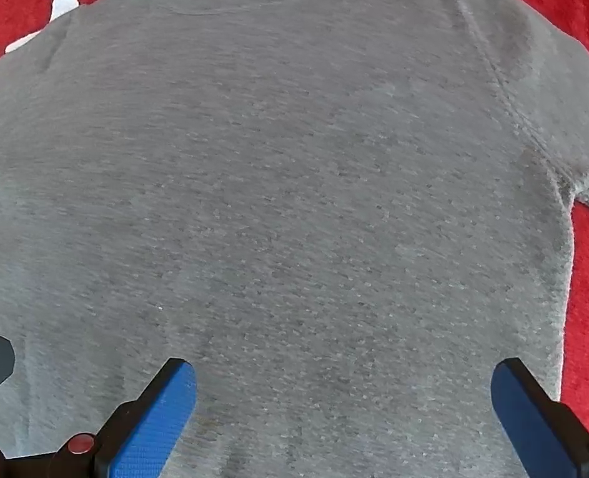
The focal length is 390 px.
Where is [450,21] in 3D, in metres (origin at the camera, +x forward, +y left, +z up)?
(0.202, -0.095, 0.141)

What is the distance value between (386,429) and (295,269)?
8.6cm

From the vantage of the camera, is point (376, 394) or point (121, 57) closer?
point (376, 394)

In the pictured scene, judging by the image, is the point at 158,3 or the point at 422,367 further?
the point at 158,3

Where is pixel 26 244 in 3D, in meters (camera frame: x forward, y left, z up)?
(0.205, 0.175, -0.002)

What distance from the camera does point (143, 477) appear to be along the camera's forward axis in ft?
0.245

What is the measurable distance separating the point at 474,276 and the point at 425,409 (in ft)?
0.218

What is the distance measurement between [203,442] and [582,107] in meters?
0.293

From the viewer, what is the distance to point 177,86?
8.47 inches

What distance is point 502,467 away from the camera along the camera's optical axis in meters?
0.146

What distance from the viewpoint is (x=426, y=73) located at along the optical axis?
7.67 inches

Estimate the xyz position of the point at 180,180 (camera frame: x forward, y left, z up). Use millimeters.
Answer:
(197, 61, 31)

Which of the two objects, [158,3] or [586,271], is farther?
[158,3]

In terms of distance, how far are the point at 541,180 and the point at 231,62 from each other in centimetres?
18.9

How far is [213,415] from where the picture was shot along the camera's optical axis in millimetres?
167

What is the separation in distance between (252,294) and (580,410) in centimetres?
18.8

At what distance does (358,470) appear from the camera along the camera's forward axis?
0.509ft

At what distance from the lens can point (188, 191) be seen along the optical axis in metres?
0.195

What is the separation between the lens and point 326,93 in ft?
0.653

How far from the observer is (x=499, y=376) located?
9.5 cm

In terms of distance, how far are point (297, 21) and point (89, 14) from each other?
7.44 inches
